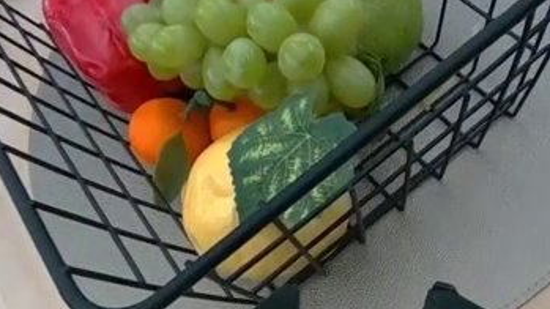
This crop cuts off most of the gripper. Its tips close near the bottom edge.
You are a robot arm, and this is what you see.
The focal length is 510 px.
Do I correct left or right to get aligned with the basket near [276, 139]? left
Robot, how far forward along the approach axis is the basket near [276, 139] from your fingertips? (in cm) approx. 8.7 centimetres
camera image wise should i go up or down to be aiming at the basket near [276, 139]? up
